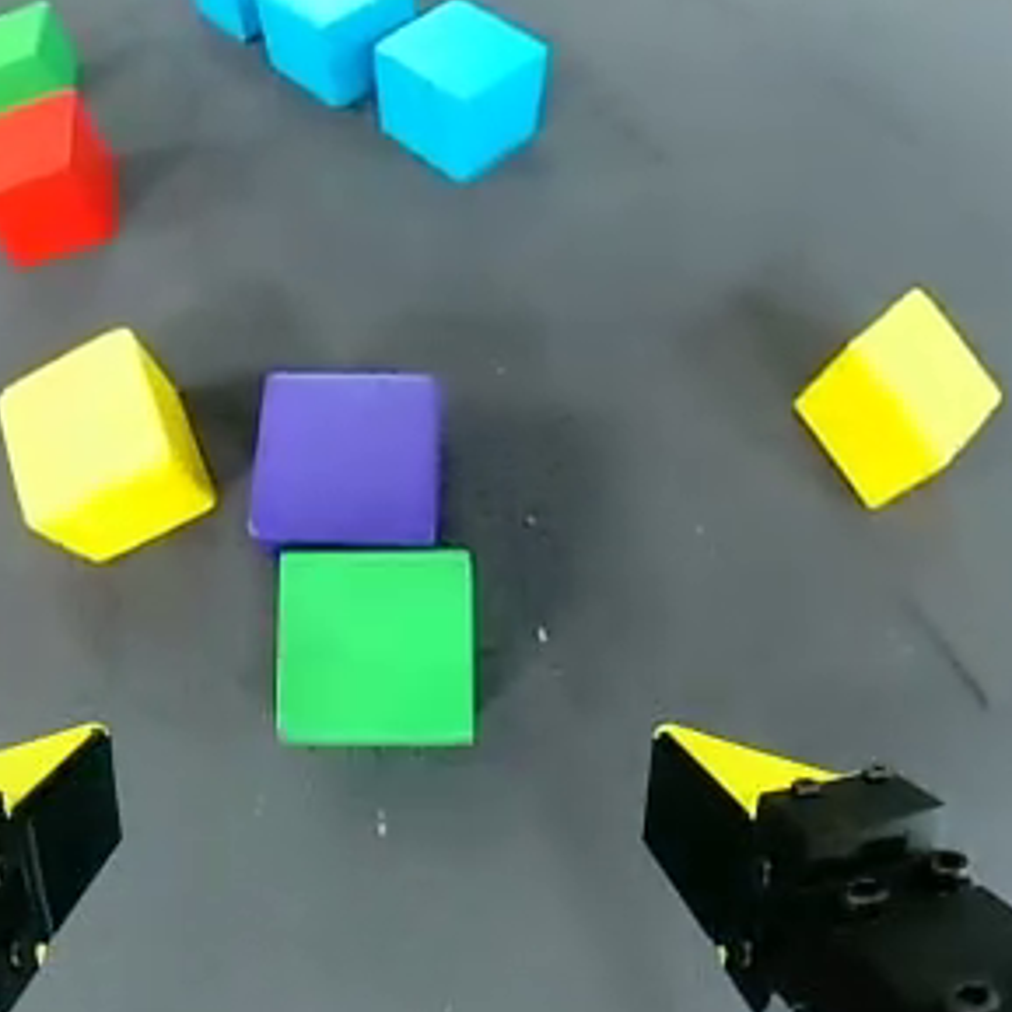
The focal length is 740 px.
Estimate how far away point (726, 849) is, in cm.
7.6
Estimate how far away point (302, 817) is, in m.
0.130
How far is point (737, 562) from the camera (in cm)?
14.1
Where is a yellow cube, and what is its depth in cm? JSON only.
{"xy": [110, 470], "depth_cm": 12.0}
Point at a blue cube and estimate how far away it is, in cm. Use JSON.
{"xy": [460, 68], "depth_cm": 14.7}
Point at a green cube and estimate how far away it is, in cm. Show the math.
Position in the image: (372, 625)
Endpoints: (376, 551), (376, 744)
Span in pixels = 744 - 551 = 193 px
Real span ≈ 2.9 cm
Depth = focal length · real span / span in pixels = 740 · 2.9 / 193 = 11.1 cm
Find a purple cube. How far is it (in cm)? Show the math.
Position in the image: (351, 442)
Endpoints: (257, 460), (439, 460)
Span in pixels = 439 - 257 = 182 px
Real span ≈ 3.0 cm
Depth = focal length · real span / span in pixels = 740 · 3.0 / 182 = 12.2 cm
